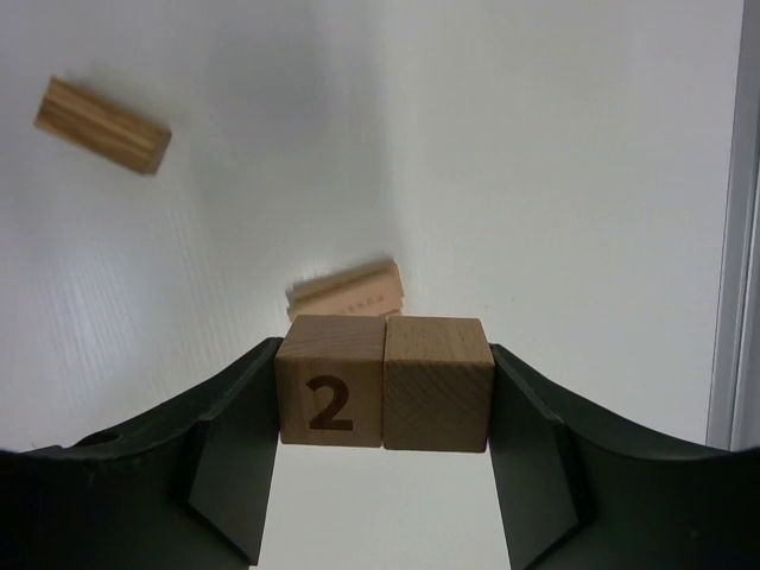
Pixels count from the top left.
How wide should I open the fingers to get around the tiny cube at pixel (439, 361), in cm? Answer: Best guess: 2.9 centimetres.
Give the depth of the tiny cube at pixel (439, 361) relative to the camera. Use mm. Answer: That's 125 millimetres.
